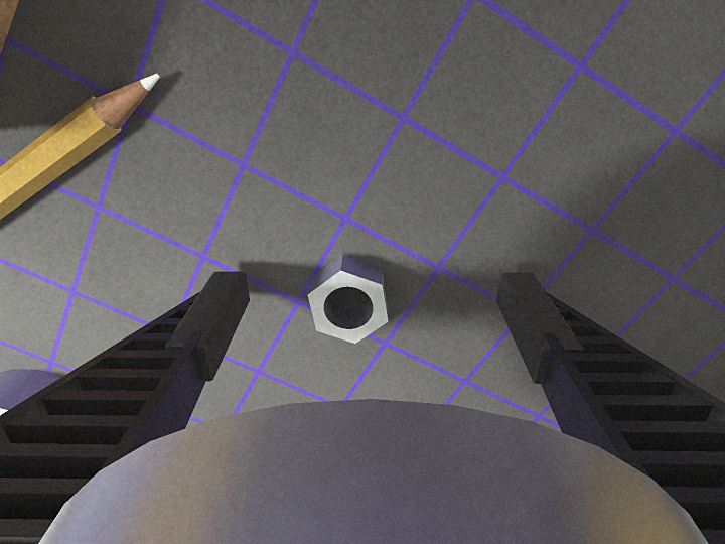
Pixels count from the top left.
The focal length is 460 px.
depth of pixel (339, 99) (centimeters): 10.5
depth to pixel (187, 106) (centimeters): 10.6
est. distance the pencil seen at (68, 142) to the nut seen at (342, 317) (centimeters): 7.7
closer to camera (the nut seen at (342, 317) vs the pencil seen at (68, 142)): pencil
pixel (489, 354) camera depth (centimeters): 13.6
